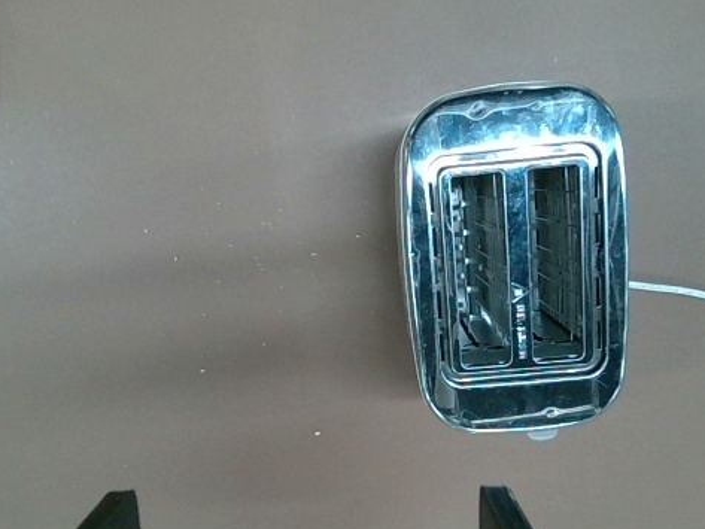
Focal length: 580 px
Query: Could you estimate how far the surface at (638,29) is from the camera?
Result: About 21.8 inches
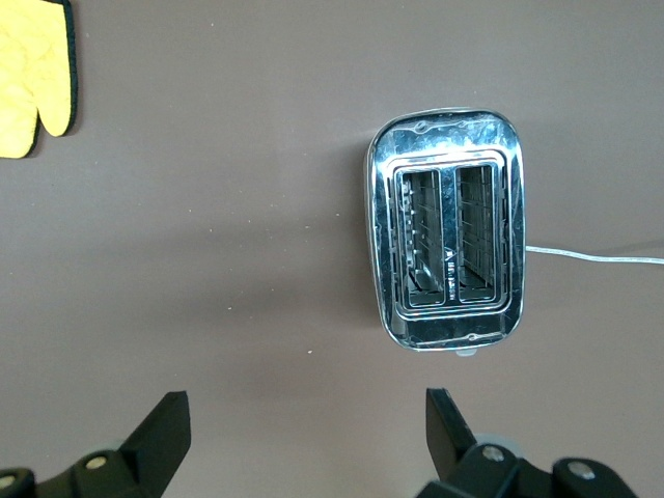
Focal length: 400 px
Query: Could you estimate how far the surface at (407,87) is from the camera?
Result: About 21.7 inches
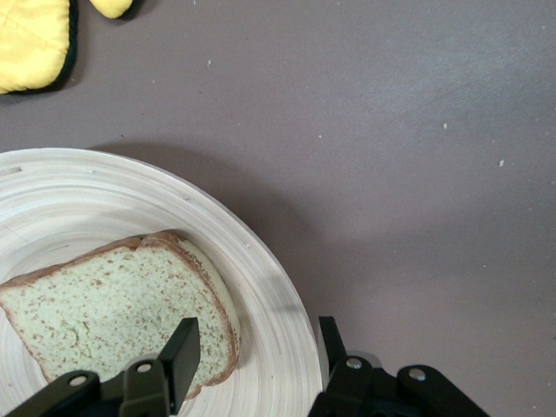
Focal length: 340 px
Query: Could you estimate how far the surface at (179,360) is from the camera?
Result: About 5.0 inches
